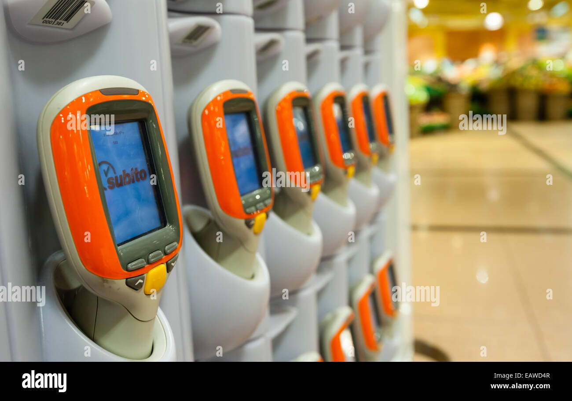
What is the longest measurement of the orange rubber scanner casing at (89, 189) (inches)? Format: JSON
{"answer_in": 3.3}
Hey, how wide's the handheld barcode scanner at (110, 206) (inches)? Format: JSON
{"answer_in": 2.5}
Figure out the length of the scanner screen at (127, 179). [inches] Format: JSON
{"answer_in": 2.3}
